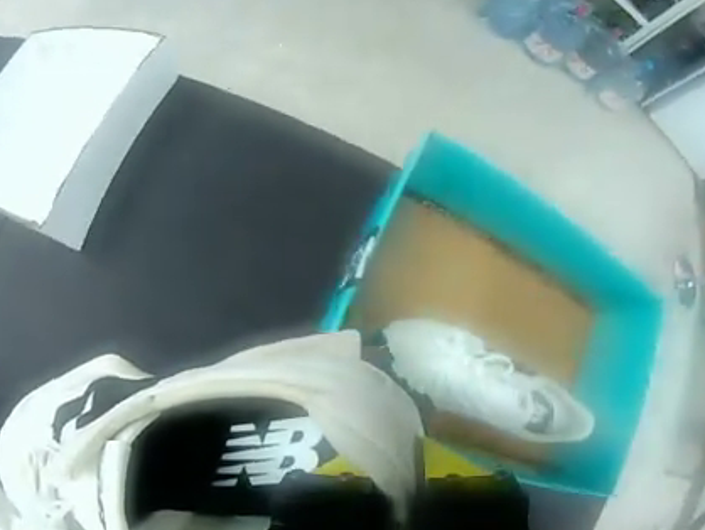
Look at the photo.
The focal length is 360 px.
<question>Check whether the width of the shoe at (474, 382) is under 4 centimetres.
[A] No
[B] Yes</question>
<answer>A</answer>
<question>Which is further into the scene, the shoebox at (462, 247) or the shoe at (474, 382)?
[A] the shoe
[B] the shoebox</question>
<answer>B</answer>
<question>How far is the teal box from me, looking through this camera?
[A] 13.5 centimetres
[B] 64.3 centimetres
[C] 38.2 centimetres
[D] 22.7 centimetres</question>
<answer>C</answer>
